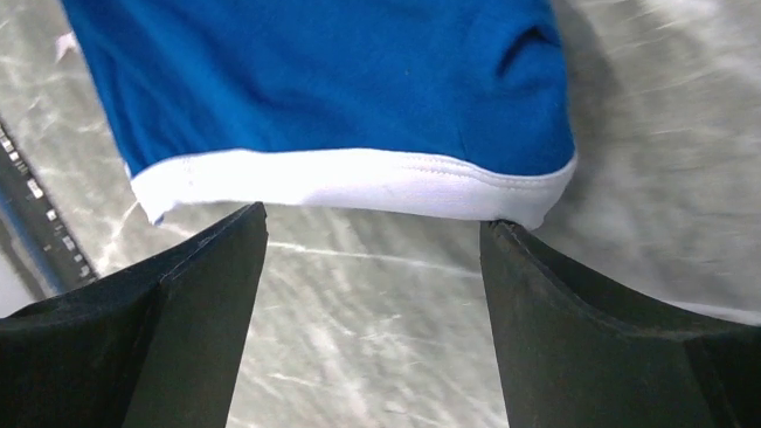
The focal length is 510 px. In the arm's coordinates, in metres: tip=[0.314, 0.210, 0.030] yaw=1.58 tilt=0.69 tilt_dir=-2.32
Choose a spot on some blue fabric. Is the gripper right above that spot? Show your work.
Blue fabric: at (305, 12)
Spot straight below the gripper: (374, 212)
Offset right in the image ≈ -0.028 m
Offset up in the image ≈ 0.055 m
Image right, in the arm's axes = (cos(yaw), sin(yaw)) = (cos(1.58), sin(1.58)) = (-0.009, 1.000)
Image up, in the arm's axes = (-sin(yaw), cos(yaw)) = (-1.000, -0.009)
Move = offset right * image right + offset up * image up = -0.028 * (-0.009, 1.000) + 0.055 * (-1.000, -0.009) = (-0.055, -0.028) m
Target = tip + move = (0.314, 0.210) + (-0.055, -0.028) = (0.259, 0.182) m
Distance to move = sqrt((-0.055)^2 + (-0.028)^2) = 0.062 m
Lined up (within 0.02 m)? 0.062 >= 0.02, so no
